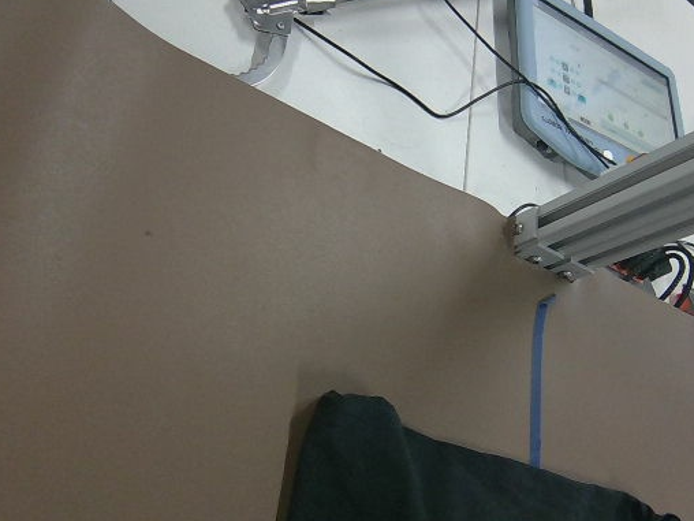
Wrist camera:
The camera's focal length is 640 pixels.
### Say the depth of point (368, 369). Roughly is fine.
approx. 37 cm

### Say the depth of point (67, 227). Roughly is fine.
approx. 31 cm

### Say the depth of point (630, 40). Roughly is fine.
approx. 91 cm

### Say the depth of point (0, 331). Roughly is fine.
approx. 28 cm

